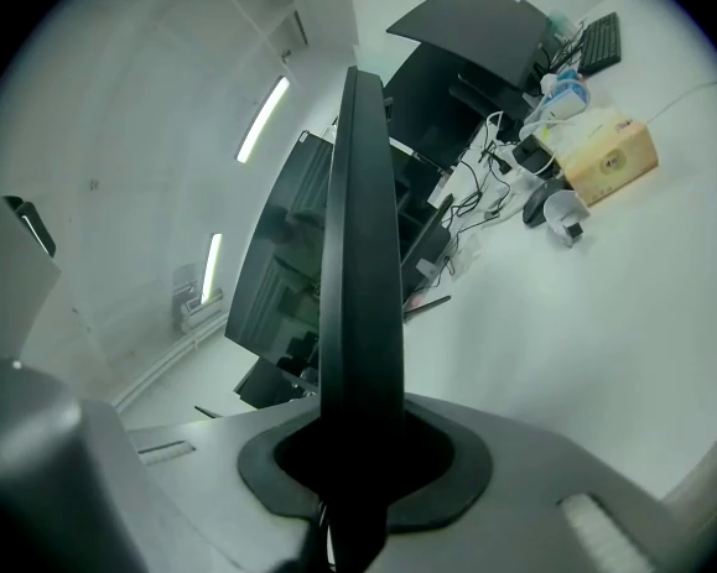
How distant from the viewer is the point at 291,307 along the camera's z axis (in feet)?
1.560

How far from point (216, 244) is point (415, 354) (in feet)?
9.904

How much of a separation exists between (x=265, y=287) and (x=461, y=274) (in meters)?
0.474

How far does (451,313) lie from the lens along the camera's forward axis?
13.30 inches

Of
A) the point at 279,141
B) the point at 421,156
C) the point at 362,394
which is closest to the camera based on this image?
the point at 362,394

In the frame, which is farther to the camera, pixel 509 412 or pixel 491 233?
pixel 491 233

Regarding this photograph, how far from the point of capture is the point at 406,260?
0.422m

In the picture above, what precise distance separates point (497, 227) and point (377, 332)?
39.9cm

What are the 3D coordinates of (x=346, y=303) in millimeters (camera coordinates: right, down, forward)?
(-5, 7, 72)

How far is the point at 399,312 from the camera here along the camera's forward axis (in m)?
0.075

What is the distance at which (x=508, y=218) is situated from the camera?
11.73 inches

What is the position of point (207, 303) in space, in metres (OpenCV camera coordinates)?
(-2.965, 0.304, 3.140)

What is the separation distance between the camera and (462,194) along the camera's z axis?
60.6 centimetres

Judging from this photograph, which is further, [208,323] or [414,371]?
[208,323]

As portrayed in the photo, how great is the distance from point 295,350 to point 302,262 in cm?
26.3

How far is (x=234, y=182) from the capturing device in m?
2.690

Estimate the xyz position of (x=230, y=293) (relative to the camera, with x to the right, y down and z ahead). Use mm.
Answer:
(-2585, 126, 3423)

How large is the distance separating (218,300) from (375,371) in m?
4.446

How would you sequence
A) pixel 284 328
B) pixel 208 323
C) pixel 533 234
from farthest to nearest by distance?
pixel 208 323 > pixel 284 328 > pixel 533 234

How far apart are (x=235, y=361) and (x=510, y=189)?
428.9cm

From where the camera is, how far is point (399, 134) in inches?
22.31

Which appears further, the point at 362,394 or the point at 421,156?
the point at 421,156

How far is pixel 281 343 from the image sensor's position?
51.4 centimetres
